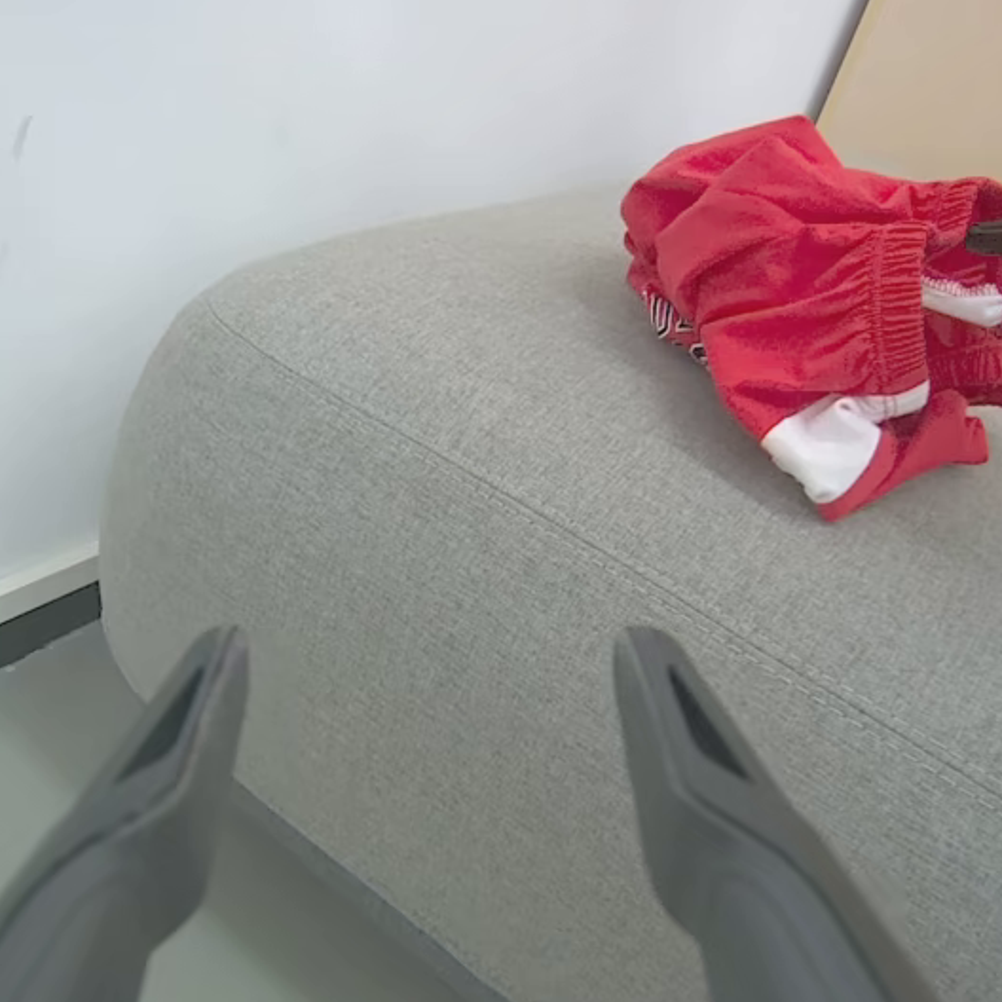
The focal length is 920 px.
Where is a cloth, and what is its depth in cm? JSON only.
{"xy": [811, 276], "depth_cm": 35.1}
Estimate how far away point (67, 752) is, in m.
0.590
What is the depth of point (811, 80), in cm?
127.3
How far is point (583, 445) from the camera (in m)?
0.362
